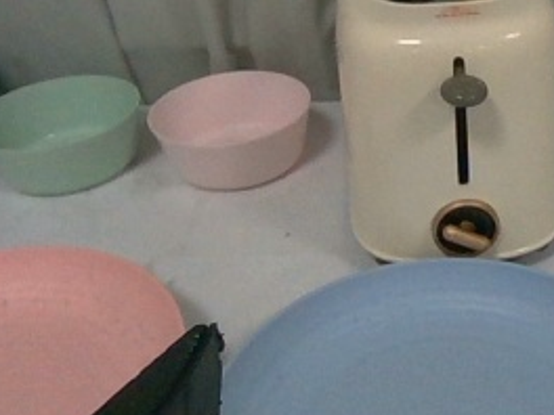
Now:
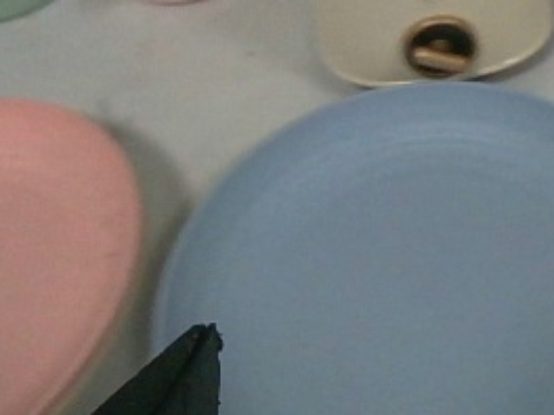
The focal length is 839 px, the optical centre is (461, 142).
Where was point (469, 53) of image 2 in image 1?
[491, 235]
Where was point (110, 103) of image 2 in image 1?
[156, 267]
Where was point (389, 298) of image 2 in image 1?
out of view
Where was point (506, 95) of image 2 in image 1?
[523, 273]
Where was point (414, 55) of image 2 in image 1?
[443, 232]
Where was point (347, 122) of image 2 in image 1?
[377, 289]
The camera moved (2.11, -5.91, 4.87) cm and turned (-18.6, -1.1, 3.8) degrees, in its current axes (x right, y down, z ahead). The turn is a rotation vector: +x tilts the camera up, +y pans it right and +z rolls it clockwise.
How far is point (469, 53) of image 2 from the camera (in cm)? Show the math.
In image 1: (491, 235)
Lens distortion: small
With the camera's turn undone = (491, 235) rotated by (18.6, 1.1, -3.8) degrees = (505, -43)
Disparity in y = -43 − 53 = -96 px
Pixels from centre = -43 − 142 = -185 px
Depth = (focal length × move down − pixels from centre × move ahead) / disparity = (839 × (-5.91) − (-185) × 4.87) / (-96) = (-4958.49 − (-900.95)) / (-96) = -4057.54 / (-96) = 42.3 cm
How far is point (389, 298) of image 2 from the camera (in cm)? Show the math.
In image 1: out of view, so can't triangulate
Depth by eye ≈ 37.8 cm
